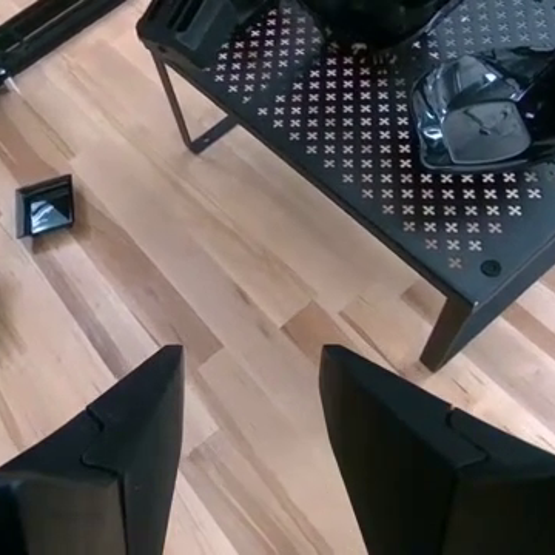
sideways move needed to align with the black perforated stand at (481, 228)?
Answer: 0.138m to the right
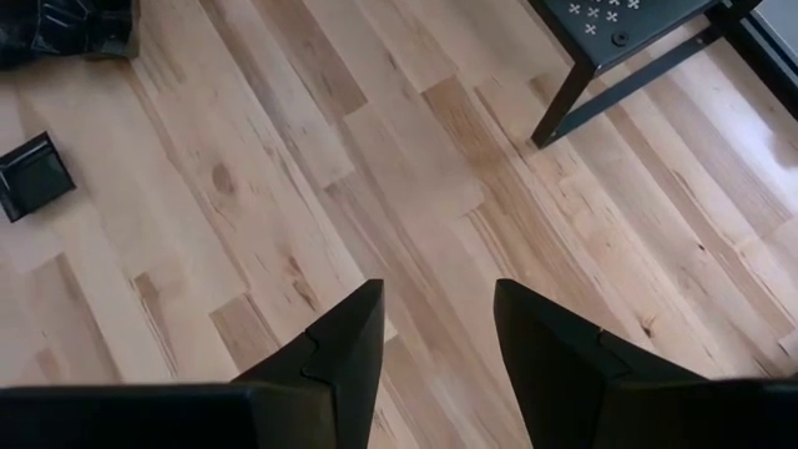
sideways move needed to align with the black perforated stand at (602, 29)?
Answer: 0.105m to the right
